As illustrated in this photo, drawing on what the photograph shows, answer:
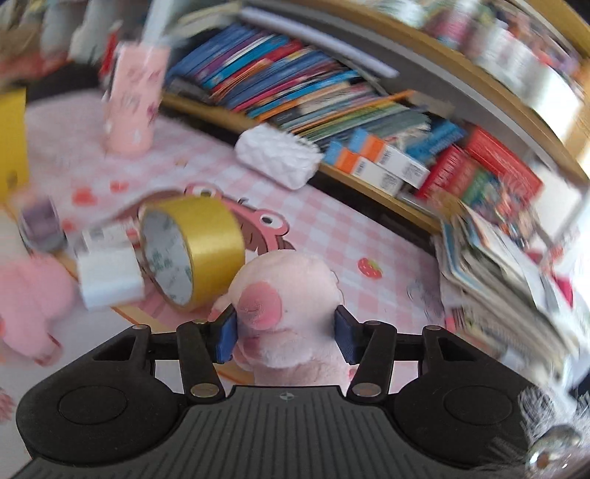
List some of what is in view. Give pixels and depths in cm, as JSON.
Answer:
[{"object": "tape roll", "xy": [196, 250], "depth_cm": 15.8}, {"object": "pink plush paw", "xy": [291, 313], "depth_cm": 11.8}]

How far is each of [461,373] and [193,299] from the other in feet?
0.51

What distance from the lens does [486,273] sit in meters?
0.26

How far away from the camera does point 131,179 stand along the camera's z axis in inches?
12.10

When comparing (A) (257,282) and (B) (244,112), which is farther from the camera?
(B) (244,112)

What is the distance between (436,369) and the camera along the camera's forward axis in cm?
6.0

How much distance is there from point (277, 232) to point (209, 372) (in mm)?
275

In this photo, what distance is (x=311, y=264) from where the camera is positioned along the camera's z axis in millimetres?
133

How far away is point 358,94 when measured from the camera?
17.70 inches

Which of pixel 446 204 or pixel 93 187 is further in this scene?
pixel 446 204

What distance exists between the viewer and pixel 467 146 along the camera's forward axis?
0.43 m

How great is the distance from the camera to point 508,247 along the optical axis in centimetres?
29.4

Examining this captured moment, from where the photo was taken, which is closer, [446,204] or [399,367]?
[399,367]

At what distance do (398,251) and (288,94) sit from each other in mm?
360

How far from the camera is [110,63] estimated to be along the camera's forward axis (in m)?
0.46

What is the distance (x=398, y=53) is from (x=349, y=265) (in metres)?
0.46

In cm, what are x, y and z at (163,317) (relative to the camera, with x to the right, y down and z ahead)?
(-9.5, 5.7, 19.6)

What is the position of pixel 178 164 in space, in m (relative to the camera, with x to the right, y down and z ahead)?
(-0.156, -0.117, 0.370)
